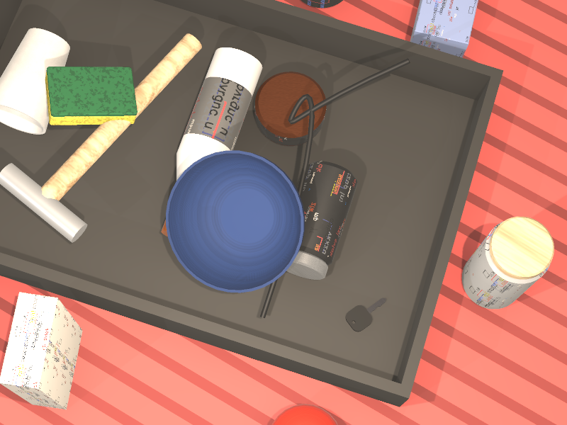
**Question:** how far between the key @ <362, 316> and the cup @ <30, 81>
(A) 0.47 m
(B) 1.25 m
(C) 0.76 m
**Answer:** (A) 0.47 m

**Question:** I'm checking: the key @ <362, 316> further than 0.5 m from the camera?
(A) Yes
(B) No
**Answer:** (A) Yes

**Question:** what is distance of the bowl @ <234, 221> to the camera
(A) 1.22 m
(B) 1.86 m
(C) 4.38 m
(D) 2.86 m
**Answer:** (A) 1.22 m

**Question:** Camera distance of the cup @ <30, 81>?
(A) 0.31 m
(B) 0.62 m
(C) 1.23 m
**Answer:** (C) 1.23 m

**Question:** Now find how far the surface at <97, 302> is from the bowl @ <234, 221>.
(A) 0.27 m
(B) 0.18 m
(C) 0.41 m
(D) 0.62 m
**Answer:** (B) 0.18 m

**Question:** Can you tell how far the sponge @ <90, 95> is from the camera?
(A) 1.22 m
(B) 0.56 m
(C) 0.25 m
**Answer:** (A) 1.22 m

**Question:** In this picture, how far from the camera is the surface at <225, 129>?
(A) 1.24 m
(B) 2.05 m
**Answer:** (A) 1.24 m

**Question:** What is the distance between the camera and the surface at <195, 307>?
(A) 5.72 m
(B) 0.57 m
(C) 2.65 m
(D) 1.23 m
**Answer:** (D) 1.23 m

